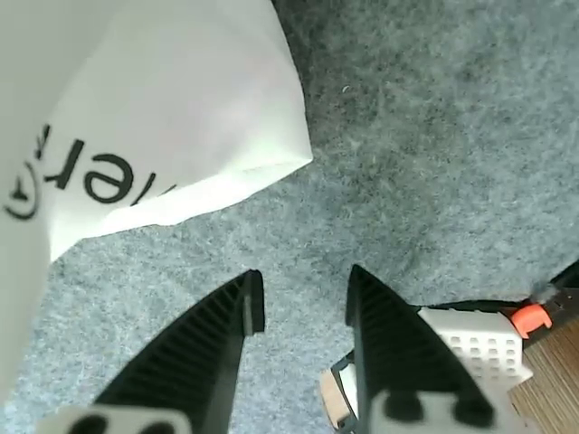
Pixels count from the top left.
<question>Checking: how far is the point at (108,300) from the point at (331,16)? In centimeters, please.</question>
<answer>I'd say 15.8 centimeters.</answer>
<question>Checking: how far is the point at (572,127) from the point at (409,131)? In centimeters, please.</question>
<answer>I'd say 7.2 centimeters.</answer>
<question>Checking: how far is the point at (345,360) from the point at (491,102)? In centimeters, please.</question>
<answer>I'd say 15.6 centimeters.</answer>
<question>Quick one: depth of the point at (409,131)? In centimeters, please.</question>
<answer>16.6 centimeters or so.</answer>
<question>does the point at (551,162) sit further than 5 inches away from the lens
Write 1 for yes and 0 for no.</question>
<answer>1</answer>
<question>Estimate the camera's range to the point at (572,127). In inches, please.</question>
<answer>Its depth is about 6.9 inches.</answer>
